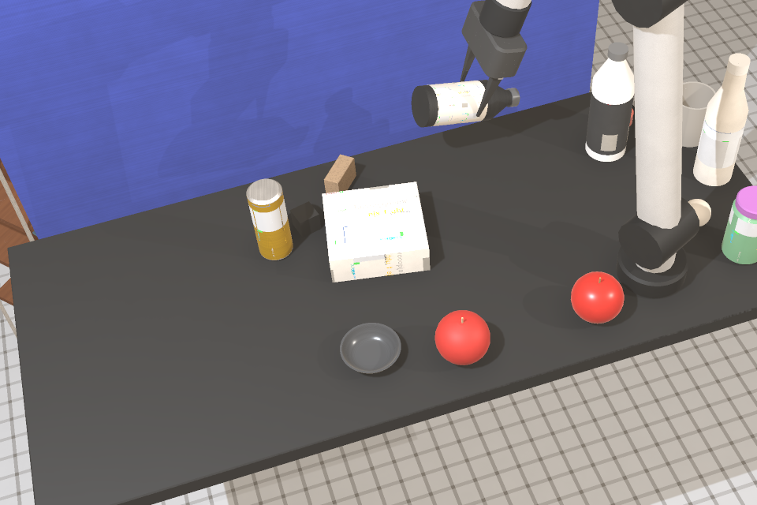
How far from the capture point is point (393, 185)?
1667 mm

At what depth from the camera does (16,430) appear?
8.287 feet

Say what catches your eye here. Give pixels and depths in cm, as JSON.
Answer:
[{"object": "box", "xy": [341, 174], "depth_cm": 170.4}, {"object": "bottle", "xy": [723, 125], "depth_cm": 159.5}]

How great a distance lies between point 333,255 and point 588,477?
105.0 centimetres

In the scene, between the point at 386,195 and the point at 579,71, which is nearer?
the point at 386,195

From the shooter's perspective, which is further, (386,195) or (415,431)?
(415,431)

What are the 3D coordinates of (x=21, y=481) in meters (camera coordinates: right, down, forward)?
(-0.816, 0.524, 2.435)

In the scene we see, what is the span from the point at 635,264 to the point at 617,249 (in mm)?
70

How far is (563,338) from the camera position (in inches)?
59.86

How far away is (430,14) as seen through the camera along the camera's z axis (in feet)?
6.54

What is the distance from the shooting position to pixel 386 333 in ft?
5.02

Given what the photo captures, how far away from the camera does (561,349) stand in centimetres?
150.8

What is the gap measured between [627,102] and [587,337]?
0.39 m

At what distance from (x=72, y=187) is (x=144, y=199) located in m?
0.14

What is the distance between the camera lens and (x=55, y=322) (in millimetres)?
1603

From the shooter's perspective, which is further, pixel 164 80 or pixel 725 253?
pixel 164 80

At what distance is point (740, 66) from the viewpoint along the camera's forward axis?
1526mm

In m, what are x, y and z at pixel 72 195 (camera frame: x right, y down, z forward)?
(-0.588, -0.110, 2.048)
